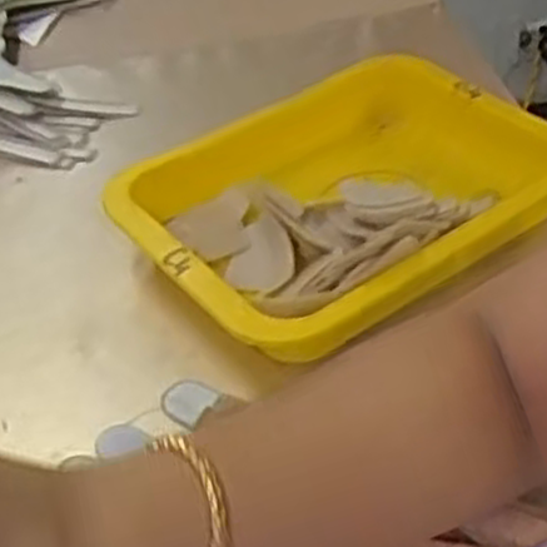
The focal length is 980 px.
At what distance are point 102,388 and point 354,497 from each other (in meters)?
0.239

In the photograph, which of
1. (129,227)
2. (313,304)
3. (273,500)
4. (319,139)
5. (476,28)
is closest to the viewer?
(273,500)

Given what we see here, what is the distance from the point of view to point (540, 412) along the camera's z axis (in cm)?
36.5

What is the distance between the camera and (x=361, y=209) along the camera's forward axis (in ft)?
1.911

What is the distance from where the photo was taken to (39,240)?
647 mm

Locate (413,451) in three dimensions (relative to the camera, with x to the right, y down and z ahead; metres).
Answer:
(0.050, 0.062, 0.349)

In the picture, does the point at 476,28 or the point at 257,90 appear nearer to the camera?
the point at 257,90

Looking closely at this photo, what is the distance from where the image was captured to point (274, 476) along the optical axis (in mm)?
320

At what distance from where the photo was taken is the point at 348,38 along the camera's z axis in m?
0.836

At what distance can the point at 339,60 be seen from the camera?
842 millimetres

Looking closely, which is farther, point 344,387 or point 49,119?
point 49,119

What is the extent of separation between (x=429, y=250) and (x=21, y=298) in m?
0.250

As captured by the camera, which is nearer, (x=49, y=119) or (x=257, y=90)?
(x=49, y=119)

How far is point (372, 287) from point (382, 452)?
0.585 ft

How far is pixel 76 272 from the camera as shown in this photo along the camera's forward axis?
24.63 inches

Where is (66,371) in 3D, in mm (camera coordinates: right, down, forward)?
(-112, 53, 552)

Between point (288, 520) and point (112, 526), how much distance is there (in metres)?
0.085

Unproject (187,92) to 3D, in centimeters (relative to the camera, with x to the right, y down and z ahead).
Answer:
(-6.9, -14.5, 78.4)

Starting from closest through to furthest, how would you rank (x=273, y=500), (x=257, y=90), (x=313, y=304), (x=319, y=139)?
(x=273, y=500) < (x=313, y=304) < (x=319, y=139) < (x=257, y=90)

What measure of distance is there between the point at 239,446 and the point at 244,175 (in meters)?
0.350

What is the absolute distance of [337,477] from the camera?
33.2 centimetres

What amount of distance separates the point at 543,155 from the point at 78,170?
0.321 meters

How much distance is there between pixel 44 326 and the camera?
585mm
